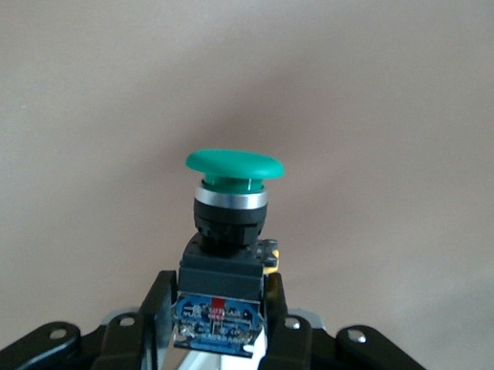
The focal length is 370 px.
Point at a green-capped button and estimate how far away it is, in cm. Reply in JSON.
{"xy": [234, 172], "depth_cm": 14.3}
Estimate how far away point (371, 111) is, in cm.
40.1
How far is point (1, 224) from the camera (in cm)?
44.5
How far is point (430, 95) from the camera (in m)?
0.396
